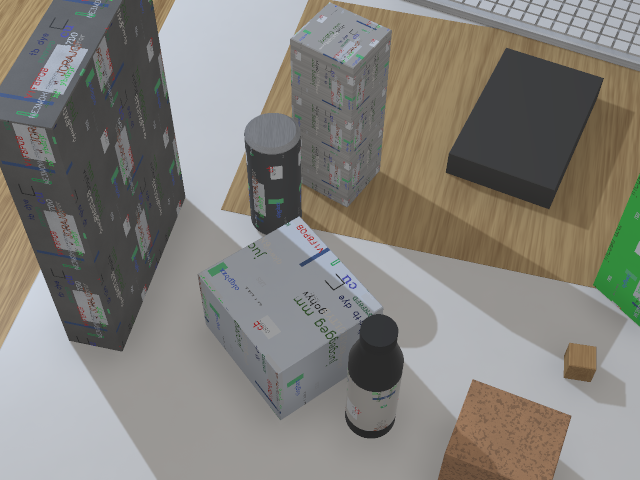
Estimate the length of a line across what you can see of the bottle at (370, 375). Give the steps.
True size ≈ 4.4 cm
Endpoints: (347, 374), (401, 378)
Apparent size = √((401 - 347)² + (378 - 374)²) = 54 px
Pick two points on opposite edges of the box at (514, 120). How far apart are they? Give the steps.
True size ≈ 11.9 cm
Endpoints: (475, 104), (575, 147)
Apparent size = √((575 - 475)² + (147 - 104)²) = 109 px
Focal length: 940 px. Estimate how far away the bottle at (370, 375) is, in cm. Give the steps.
Depth = focal length · true size / apparent size = 940 · 4.4 / 54 = 76.6 cm
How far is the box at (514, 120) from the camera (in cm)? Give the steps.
Depth = focal length · true size / apparent size = 940 · 11.9 / 109 = 102.6 cm
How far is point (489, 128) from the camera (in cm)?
102.4
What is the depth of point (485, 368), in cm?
88.2
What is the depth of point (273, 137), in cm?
87.5
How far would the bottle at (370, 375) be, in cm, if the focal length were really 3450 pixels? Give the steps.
Depth = focal length · true size / apparent size = 3450 · 4.4 / 54 = 281.1 cm
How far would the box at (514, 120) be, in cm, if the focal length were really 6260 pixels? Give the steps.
Depth = focal length · true size / apparent size = 6260 · 11.9 / 109 = 683.4 cm
